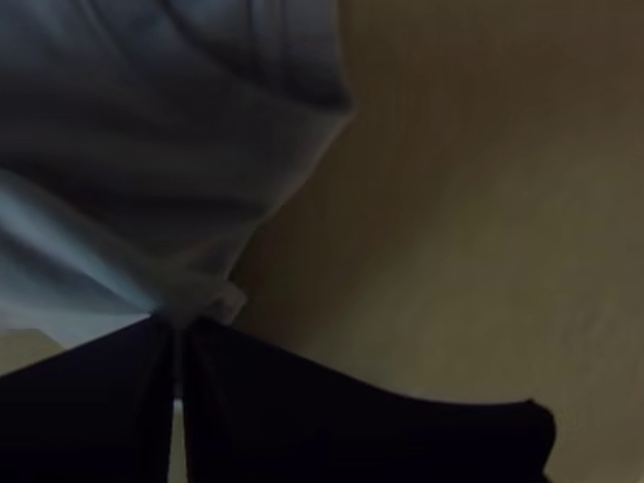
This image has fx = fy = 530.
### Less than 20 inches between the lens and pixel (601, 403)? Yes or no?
Yes

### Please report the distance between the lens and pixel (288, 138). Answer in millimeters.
Approx. 167 millimeters

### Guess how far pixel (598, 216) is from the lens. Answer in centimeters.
Approx. 20.8 centimeters

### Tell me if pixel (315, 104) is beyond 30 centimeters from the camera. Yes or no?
No

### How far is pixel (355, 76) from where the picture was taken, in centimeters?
Approx. 16.8 centimeters

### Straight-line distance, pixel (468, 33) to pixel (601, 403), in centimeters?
Approx. 21.7 centimeters

